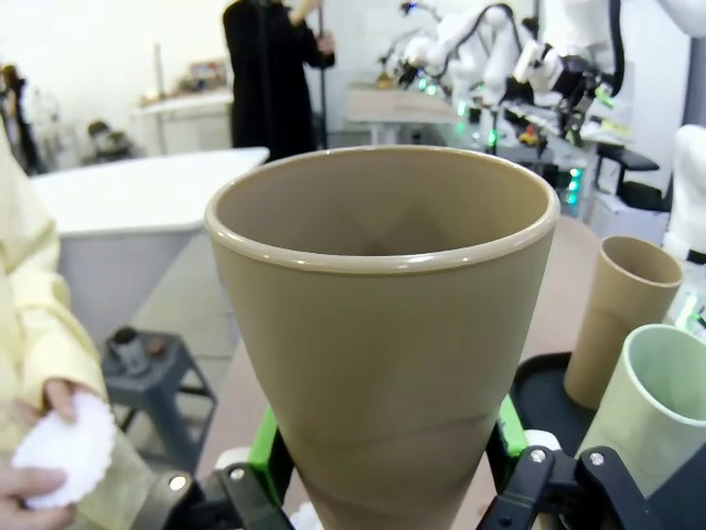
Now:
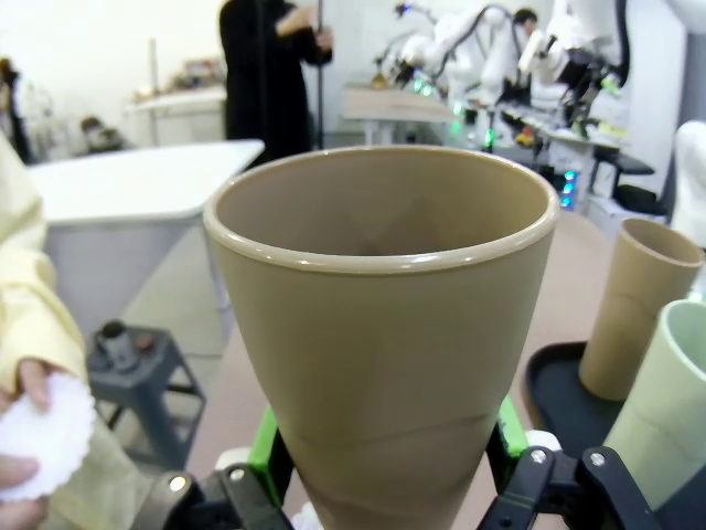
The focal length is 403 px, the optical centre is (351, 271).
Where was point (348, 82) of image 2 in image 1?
[352, 81]
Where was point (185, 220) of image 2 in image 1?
[193, 230]
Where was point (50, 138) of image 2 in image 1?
[57, 143]
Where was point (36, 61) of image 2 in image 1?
[39, 64]
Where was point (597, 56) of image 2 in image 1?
[591, 64]
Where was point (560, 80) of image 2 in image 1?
[555, 89]
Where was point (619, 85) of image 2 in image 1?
[611, 95]
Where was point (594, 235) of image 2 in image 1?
[590, 241]
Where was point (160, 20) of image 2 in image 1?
[164, 23]
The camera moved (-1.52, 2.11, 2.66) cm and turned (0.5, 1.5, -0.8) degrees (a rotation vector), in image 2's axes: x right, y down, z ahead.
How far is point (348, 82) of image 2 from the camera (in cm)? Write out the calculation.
Same point in image 1: (352, 81)
Lens distortion: too large to triangulate
Estimated depth ≈ 431.1 cm
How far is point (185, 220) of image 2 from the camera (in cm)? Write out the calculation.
Same point in image 1: (193, 230)
Lens distortion: too large to triangulate
Estimated depth ≈ 75.9 cm
